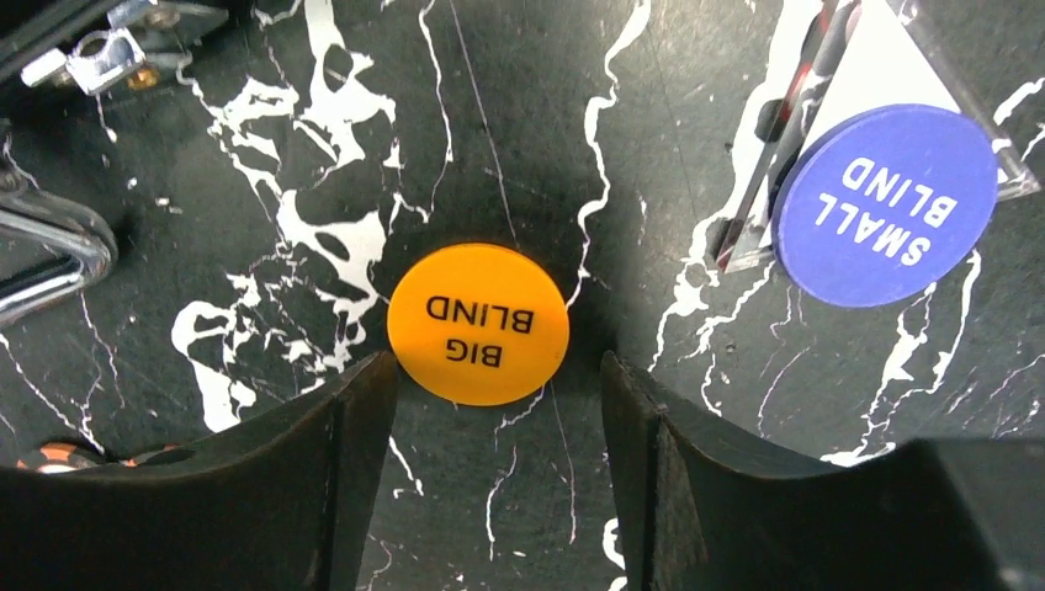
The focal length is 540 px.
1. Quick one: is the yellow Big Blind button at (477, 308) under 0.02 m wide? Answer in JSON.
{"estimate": false}
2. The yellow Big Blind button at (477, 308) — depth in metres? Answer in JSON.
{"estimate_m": 0.140}
